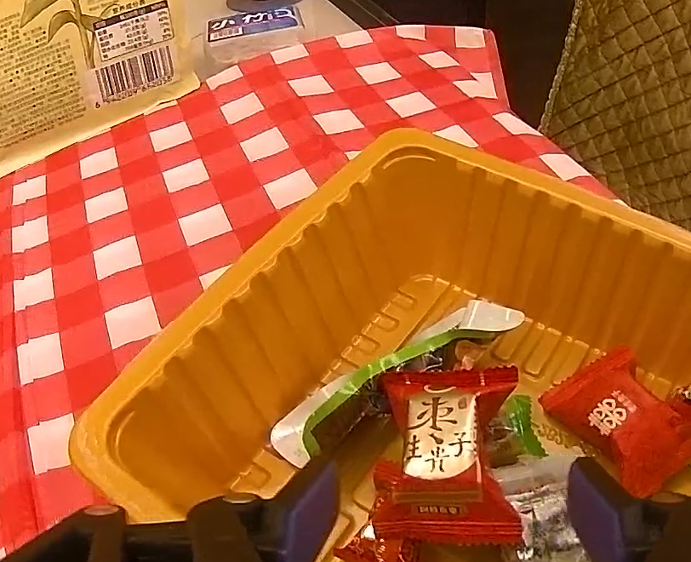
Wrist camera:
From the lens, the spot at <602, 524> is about 10.1 cm away.
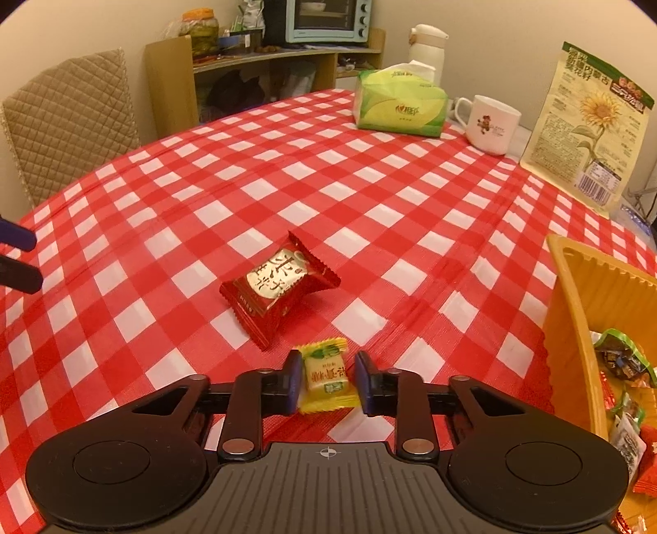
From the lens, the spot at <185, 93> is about 69.1 cm away.
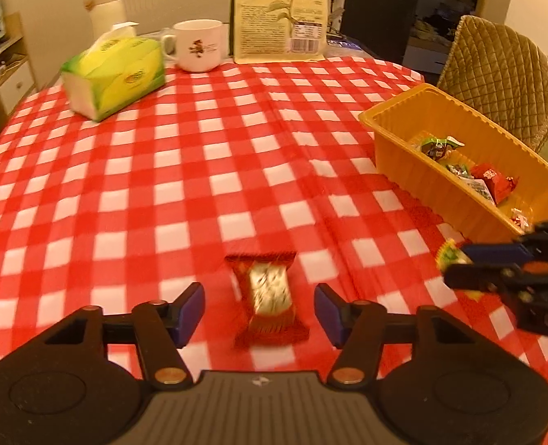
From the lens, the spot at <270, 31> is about 48.5 cm away.
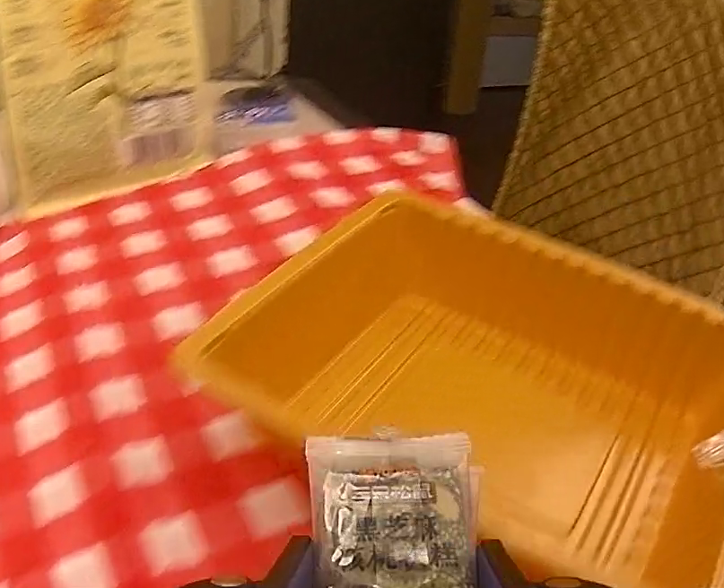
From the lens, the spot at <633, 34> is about 80.2 cm away.
